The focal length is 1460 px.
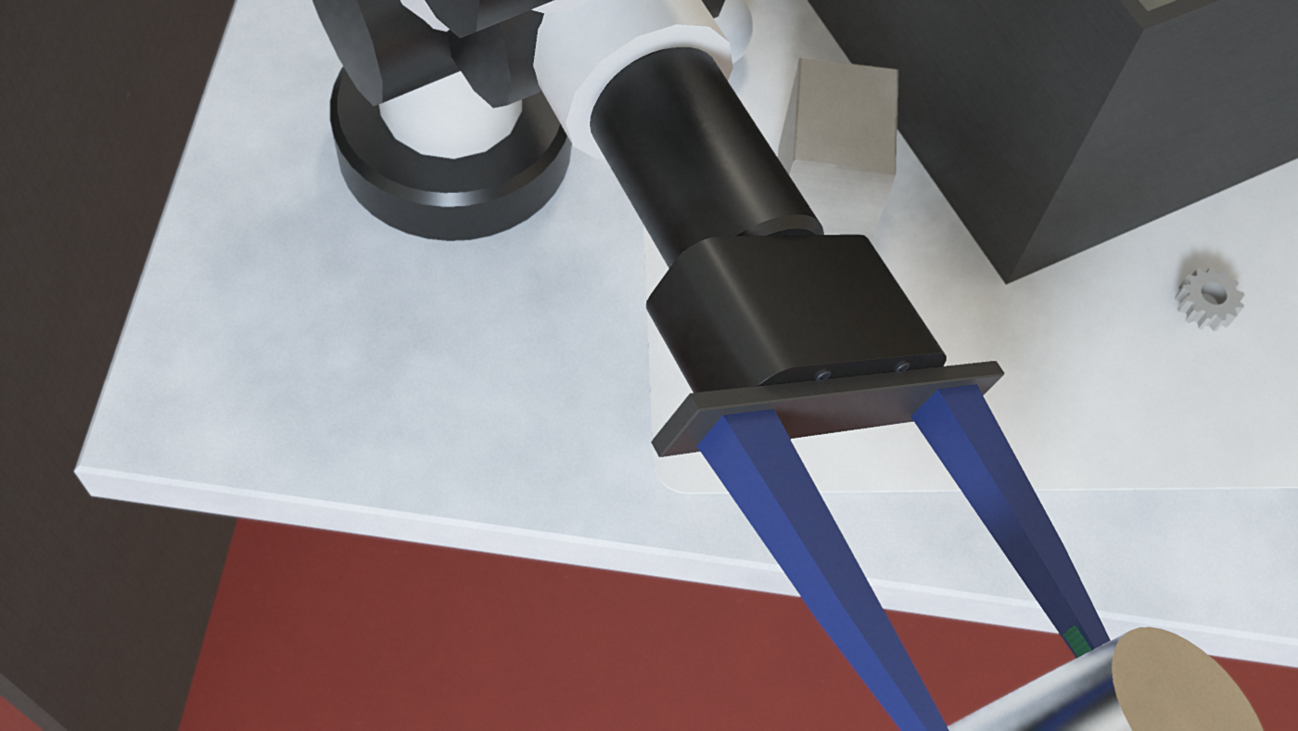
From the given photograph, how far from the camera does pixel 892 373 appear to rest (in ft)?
1.432

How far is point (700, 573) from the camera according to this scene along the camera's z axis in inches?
23.56

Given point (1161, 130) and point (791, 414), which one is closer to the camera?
point (791, 414)

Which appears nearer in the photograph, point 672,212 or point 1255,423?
point 672,212

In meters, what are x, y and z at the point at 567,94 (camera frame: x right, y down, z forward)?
(-0.026, -0.088, 0.476)

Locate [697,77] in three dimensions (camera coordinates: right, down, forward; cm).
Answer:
(1.5, -9.2, 46.5)

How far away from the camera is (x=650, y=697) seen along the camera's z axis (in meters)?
1.282

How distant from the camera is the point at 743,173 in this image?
44.5cm

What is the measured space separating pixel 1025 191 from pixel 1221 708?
0.967 feet

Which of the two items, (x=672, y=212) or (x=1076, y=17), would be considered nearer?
(x=672, y=212)

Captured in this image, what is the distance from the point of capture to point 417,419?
1.982ft

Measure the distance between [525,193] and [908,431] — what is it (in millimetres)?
192

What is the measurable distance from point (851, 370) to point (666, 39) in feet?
0.419

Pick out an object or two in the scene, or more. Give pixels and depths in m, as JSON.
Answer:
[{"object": "block", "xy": [842, 142], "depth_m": 0.601}]

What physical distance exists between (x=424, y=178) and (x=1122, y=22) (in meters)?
0.285

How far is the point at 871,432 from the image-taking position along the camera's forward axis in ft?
2.012

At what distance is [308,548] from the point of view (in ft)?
4.349

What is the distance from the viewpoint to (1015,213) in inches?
24.48
